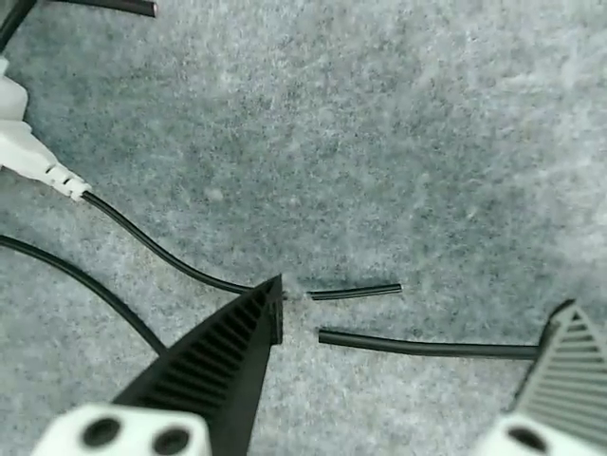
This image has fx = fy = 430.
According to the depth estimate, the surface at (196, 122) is 16.0 cm from the camera.
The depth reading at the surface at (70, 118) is 16.4 cm.
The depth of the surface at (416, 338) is 17.2 cm.
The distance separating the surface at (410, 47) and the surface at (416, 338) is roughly 10.9 cm.
